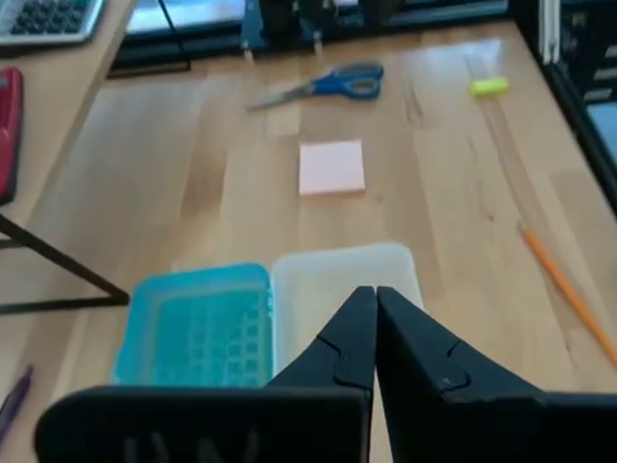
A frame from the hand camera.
How far are the tips of the gripper jaws from the orange pencil? Give it in millimeters.
From the end effector fingertips to the orange pencil it is 356mm.
